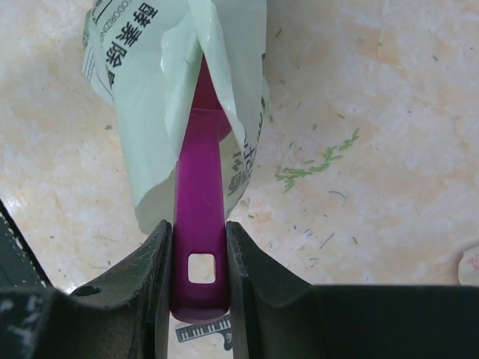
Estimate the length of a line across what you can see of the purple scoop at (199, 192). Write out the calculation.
Physical span ≈ 11.4 cm
Endpoints: (199, 322), (201, 62)
Span in the image = √((201 - 199)² + (322 - 62)²) = 260 px
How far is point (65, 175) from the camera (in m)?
0.376
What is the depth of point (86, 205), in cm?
38.1
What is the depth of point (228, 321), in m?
0.388
